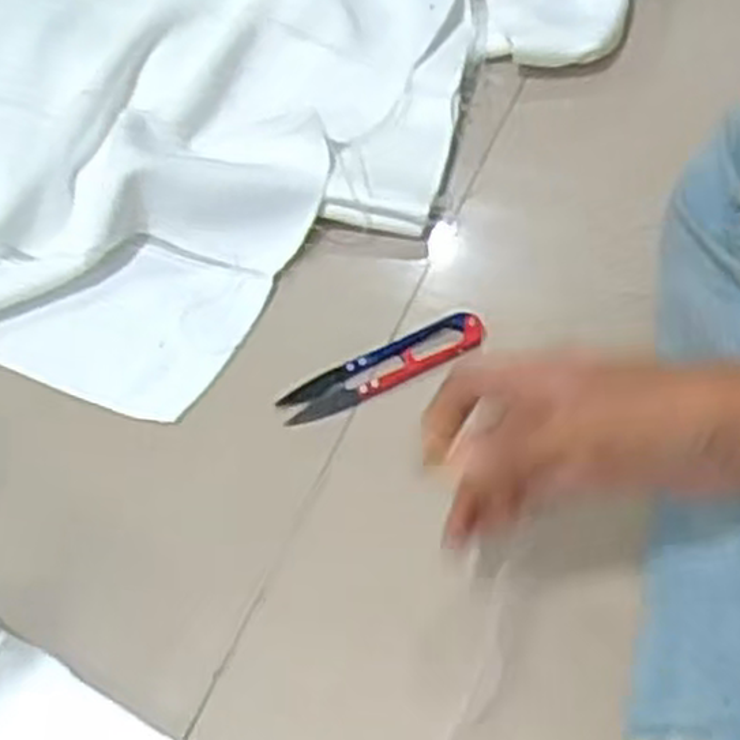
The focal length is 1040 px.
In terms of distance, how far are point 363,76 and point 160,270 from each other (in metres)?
0.197

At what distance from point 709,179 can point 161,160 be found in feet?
1.030

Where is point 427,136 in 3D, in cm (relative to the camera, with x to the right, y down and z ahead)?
(3.6, -14.5, 65.1)

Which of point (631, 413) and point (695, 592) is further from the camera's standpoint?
point (695, 592)

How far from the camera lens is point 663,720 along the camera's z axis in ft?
1.401

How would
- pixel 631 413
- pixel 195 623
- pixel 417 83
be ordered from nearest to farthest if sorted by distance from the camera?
pixel 631 413, pixel 195 623, pixel 417 83

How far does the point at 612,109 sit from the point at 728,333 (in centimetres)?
28.8

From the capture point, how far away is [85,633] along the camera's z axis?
0.498 metres

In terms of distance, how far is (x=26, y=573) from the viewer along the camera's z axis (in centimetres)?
50.9

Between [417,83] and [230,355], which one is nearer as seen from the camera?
[230,355]

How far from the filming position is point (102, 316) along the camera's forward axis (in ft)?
1.969

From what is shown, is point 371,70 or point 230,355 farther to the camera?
point 371,70

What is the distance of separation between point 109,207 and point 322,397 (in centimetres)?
18.0

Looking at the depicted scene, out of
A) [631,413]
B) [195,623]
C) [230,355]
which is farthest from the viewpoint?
[230,355]

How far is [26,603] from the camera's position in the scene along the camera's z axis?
0.503 metres

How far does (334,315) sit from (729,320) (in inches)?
8.71

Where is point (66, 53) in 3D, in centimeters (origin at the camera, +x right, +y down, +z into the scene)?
(-23.4, -24.4, 80.6)

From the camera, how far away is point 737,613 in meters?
0.433

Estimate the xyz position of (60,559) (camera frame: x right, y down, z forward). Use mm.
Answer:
(-152, 93, 514)

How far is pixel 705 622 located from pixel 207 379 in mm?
285

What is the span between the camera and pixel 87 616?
0.502 meters

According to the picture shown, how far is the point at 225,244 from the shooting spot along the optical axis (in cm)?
62.1

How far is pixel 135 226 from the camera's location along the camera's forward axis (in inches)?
24.45
